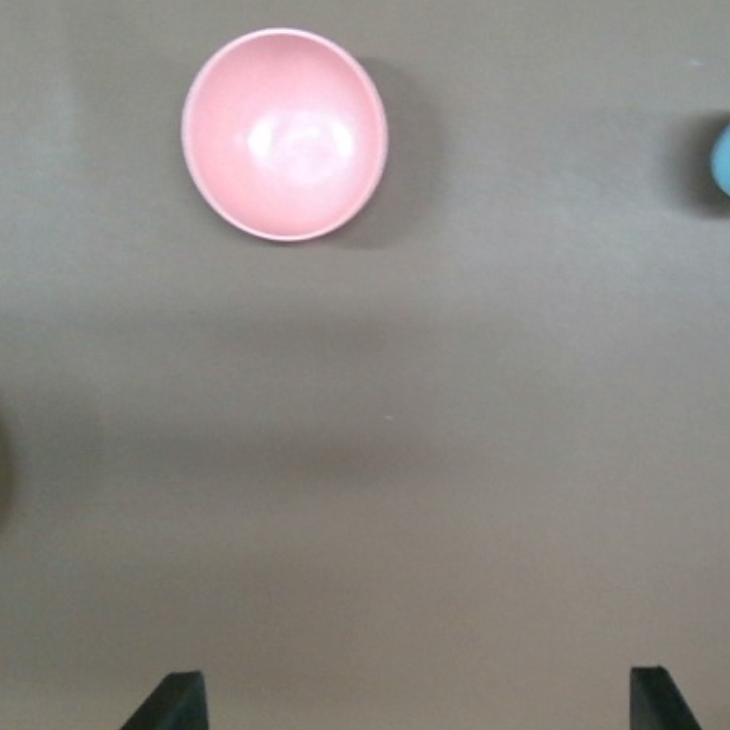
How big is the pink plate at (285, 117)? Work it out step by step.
True size: about 13.6 cm
Edges: (285, 30), (285, 240)
Apparent size = 240 - 30 = 210 px
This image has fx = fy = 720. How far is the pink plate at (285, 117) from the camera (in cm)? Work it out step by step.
Distance from the camera = focal length * true size / apparent size = 720 * 13.6 / 210 = 46.6 cm
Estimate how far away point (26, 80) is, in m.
0.523
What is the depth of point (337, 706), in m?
0.619
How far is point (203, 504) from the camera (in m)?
0.585
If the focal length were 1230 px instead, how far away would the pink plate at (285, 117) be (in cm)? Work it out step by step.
Distance from the camera = focal length * true size / apparent size = 1230 * 13.6 / 210 = 79.7 cm
